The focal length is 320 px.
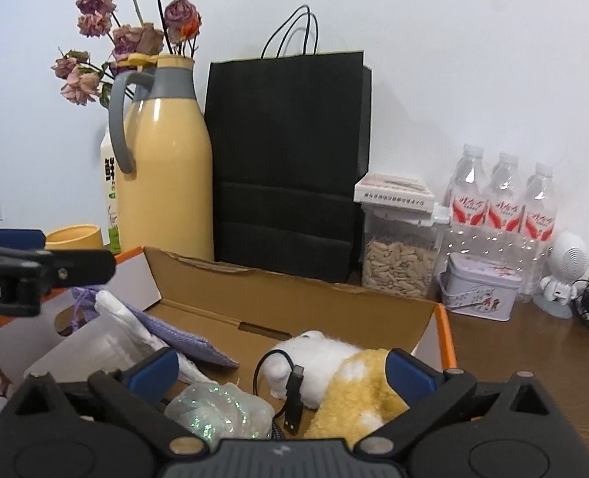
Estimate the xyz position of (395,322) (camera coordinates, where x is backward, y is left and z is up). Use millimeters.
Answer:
(-270, -90, -72)

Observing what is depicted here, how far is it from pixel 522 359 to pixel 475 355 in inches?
2.56

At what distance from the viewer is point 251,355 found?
0.284 meters

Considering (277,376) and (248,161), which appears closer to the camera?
(277,376)

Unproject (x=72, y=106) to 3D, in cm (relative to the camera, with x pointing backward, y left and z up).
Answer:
(-71.0, 62.1, 40.2)

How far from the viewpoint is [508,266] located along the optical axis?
1.277 feet

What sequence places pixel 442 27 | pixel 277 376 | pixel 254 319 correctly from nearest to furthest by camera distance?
1. pixel 277 376
2. pixel 254 319
3. pixel 442 27

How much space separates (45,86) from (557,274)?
138.9cm

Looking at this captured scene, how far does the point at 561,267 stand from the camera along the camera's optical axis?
0.377 meters

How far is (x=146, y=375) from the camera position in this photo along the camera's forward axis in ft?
0.310

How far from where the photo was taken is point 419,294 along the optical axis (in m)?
0.401

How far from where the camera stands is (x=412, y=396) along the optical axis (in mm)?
102

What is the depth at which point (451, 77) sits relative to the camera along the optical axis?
42.6 centimetres

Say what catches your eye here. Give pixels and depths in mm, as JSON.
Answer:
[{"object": "purple pouch", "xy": [191, 339], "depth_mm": 187}, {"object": "cardboard box", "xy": [326, 309], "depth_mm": 290}, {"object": "plush toy", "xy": [351, 387], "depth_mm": 174}]

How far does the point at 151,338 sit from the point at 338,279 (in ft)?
0.981

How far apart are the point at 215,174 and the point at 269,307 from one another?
0.883 feet

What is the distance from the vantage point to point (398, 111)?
473mm

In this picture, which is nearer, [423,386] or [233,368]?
[423,386]
